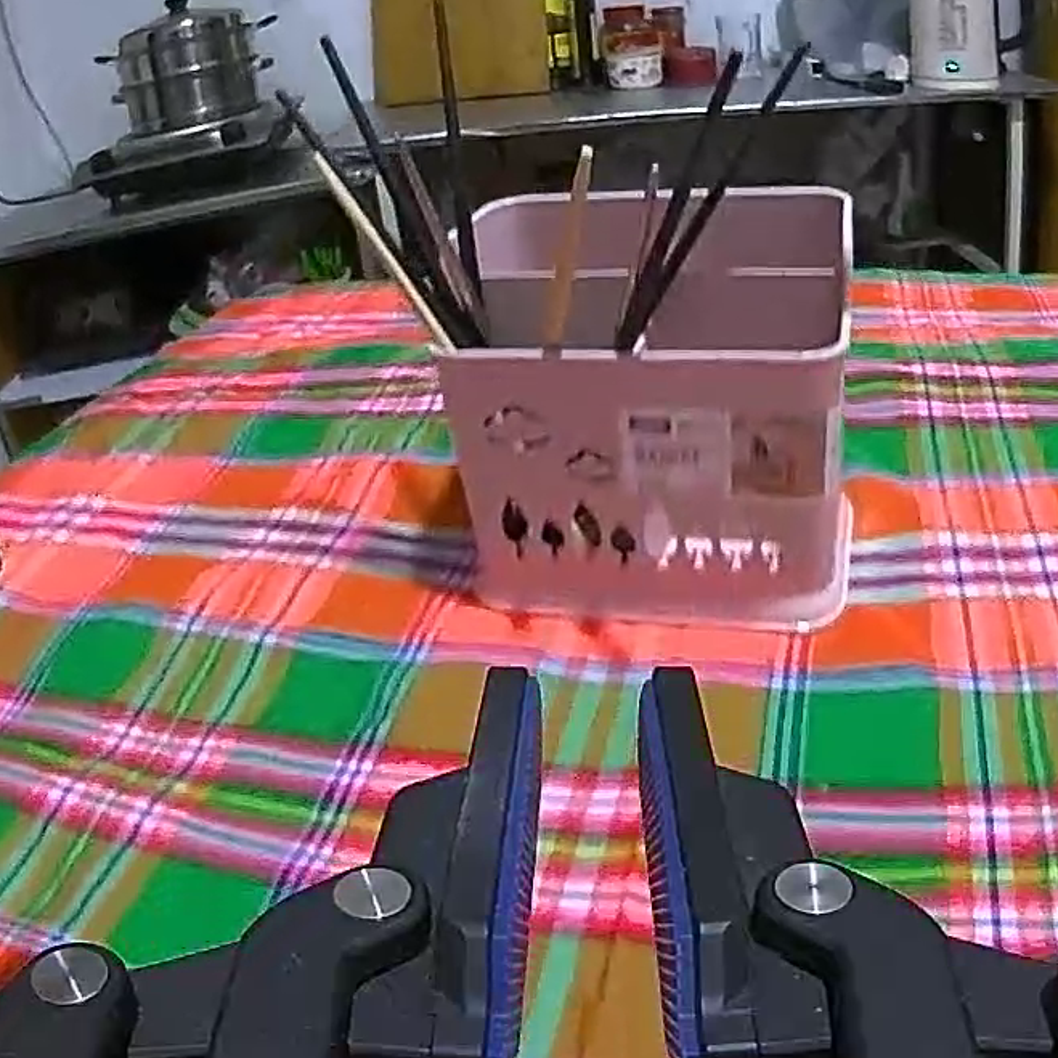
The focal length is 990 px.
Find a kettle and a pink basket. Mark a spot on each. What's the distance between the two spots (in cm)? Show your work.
Kettle: pixel (957, 37), depth ≈ 135.8 cm
Pink basket: pixel (663, 479), depth ≈ 34.7 cm
Offset across the image ≈ 85.6 cm
Depth offset = 135.8 - 34.7 = 101.1 cm
Total distance = √(offset across the image² + depth offset²) = √(85.6² + 101.1²) = 132.5 cm
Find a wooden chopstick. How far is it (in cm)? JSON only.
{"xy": [573, 225], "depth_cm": 37.2}
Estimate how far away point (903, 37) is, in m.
1.540
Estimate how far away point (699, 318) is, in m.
0.362
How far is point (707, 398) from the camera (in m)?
0.326
